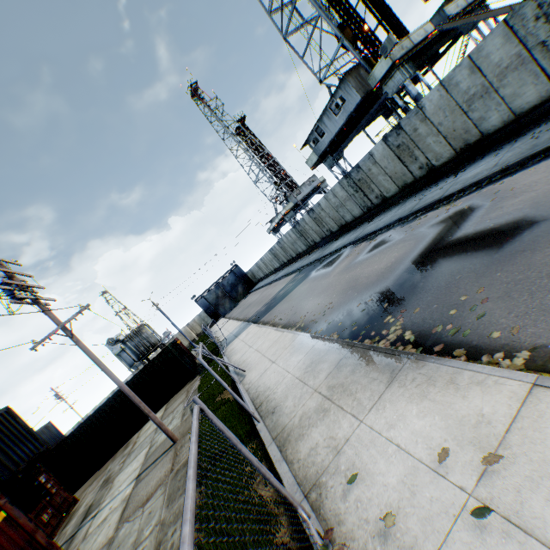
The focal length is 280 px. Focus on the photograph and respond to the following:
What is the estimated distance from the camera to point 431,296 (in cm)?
612

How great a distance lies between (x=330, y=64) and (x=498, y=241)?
22.3m

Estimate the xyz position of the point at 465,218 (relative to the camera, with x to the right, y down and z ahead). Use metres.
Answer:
(5.63, -1.67, 8.14)

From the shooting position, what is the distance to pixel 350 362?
19.6 ft

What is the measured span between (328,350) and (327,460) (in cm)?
323

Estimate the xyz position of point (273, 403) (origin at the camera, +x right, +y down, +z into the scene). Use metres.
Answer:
(-0.03, 3.31, 7.09)

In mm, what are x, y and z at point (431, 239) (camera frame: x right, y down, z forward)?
(4990, -1135, 8750)

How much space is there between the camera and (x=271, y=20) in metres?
22.9

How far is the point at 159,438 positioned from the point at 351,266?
12.2 metres

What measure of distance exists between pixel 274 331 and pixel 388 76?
16.7 metres

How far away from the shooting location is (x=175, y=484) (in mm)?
7484

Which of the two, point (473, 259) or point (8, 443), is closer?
point (473, 259)

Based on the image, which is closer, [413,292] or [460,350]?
[460,350]

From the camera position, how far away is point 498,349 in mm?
3830

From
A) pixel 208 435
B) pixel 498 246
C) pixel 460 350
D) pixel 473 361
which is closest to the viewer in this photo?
pixel 473 361

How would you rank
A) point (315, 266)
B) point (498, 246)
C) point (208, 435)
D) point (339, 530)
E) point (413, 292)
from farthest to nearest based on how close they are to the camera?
point (315, 266) > point (208, 435) > point (413, 292) > point (498, 246) > point (339, 530)

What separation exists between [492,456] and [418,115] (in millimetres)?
13900

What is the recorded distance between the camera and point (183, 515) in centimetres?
148

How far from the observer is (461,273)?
5992 mm

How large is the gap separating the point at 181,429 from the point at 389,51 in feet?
68.0

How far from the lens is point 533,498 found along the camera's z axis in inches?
88.3

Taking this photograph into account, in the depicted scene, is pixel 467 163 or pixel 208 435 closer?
pixel 208 435

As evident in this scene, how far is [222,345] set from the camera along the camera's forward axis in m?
22.1
